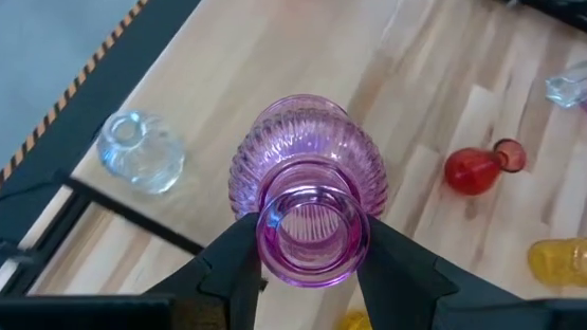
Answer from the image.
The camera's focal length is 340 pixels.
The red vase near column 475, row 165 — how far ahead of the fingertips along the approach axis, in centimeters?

33.0 centimeters.

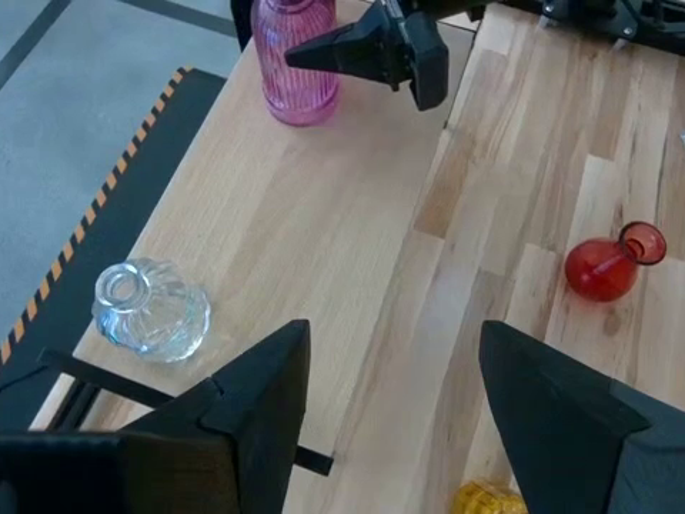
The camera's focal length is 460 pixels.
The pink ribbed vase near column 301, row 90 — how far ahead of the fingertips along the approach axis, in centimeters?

29.3 centimeters.

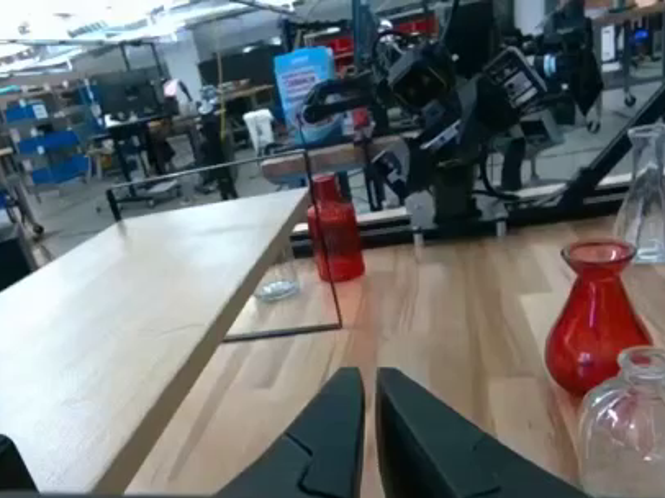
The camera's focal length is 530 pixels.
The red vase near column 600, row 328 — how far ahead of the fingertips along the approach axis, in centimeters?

21.5 centimeters.

